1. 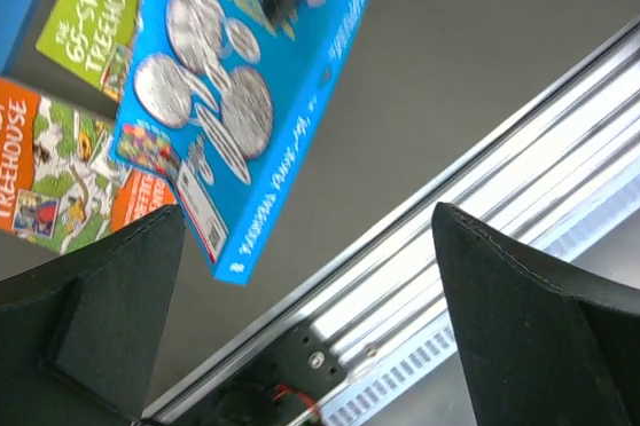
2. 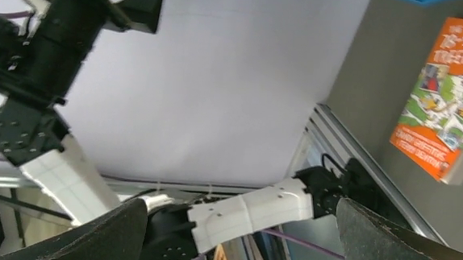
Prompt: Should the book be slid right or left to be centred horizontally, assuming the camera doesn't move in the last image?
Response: left

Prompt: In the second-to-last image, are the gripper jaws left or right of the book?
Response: right

